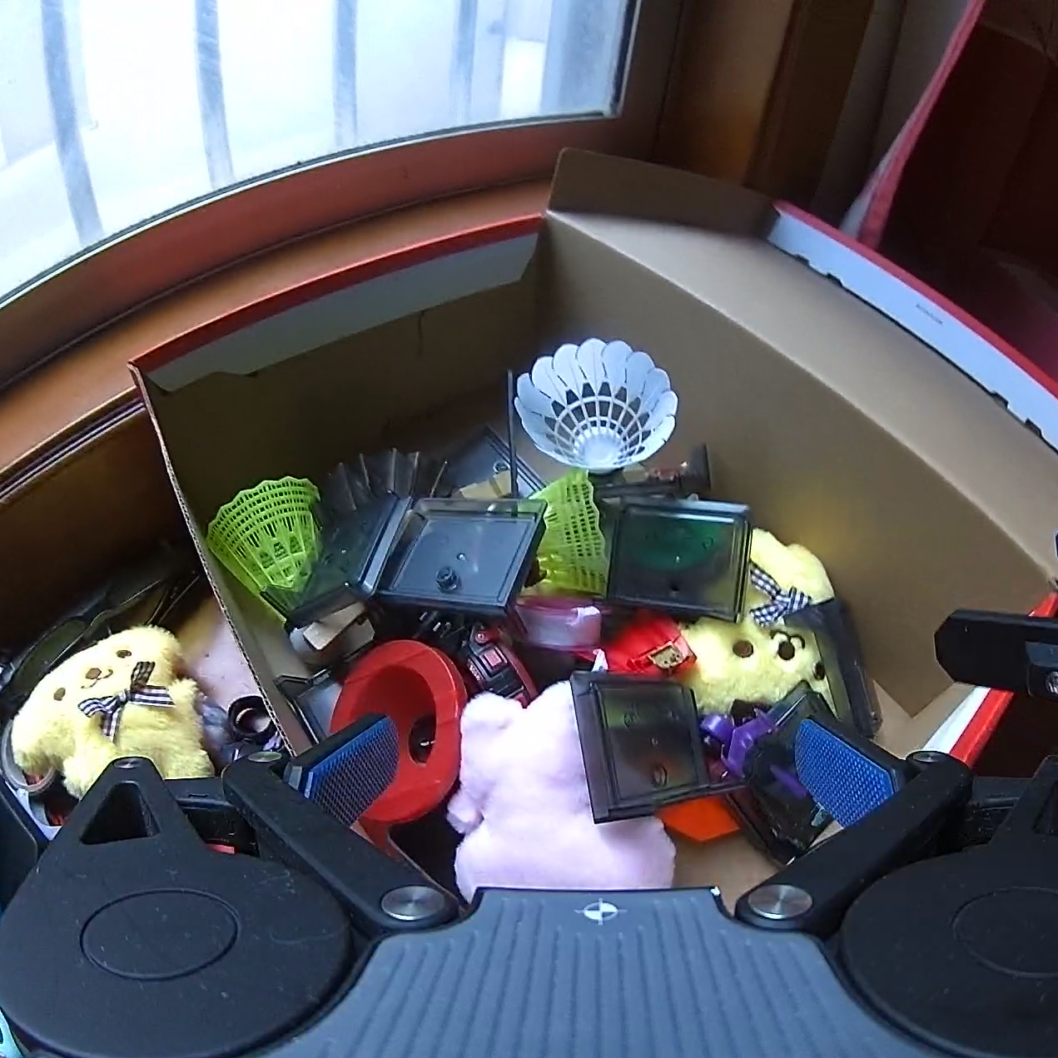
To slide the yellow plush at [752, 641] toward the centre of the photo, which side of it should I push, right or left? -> Right.
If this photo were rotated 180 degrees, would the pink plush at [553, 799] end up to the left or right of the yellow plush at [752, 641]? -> Right.
